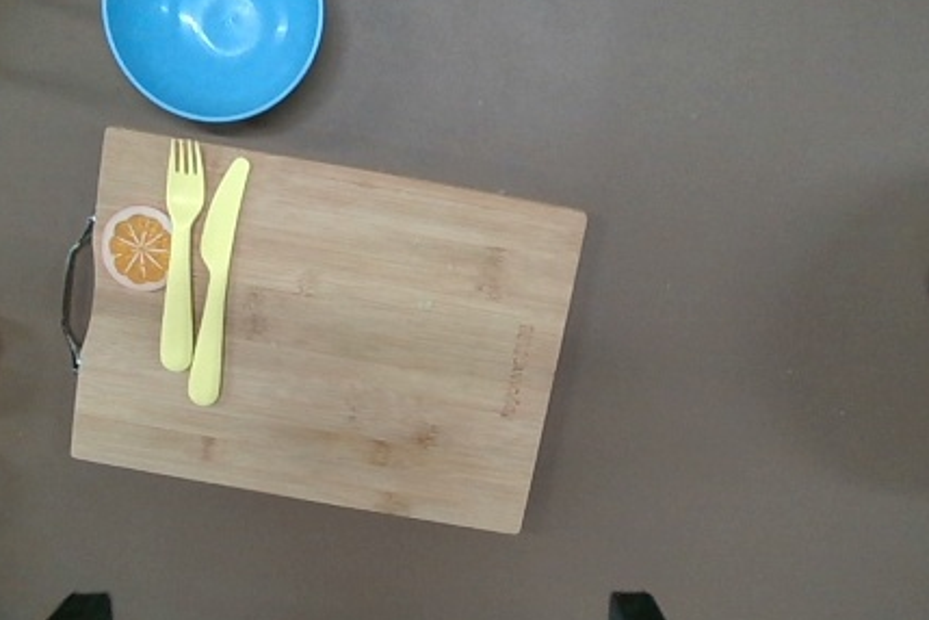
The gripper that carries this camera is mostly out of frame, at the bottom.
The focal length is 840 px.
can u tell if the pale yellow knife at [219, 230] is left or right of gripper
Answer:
Left
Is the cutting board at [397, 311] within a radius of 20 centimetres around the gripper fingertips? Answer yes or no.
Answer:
No
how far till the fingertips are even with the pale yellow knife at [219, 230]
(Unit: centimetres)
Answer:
Roughly 41.1 centimetres
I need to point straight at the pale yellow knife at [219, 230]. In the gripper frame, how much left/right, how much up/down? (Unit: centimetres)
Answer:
12.3 centimetres left and 6.9 centimetres up
